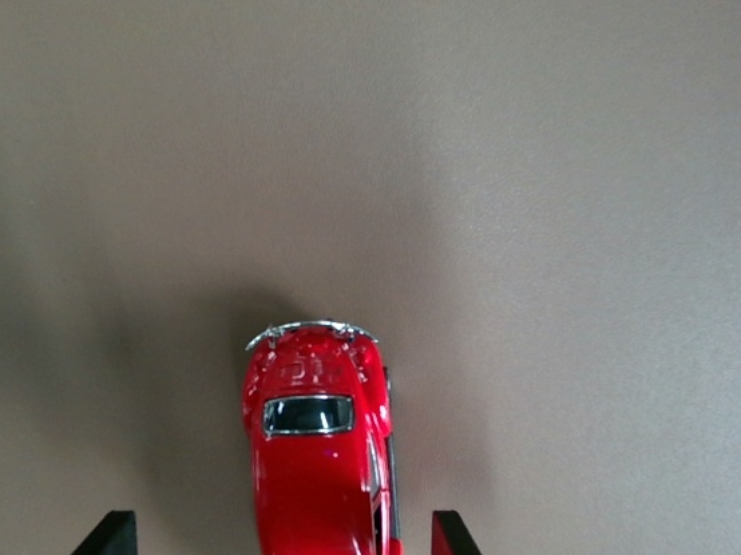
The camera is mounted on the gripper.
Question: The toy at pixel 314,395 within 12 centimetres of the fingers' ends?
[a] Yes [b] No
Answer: a

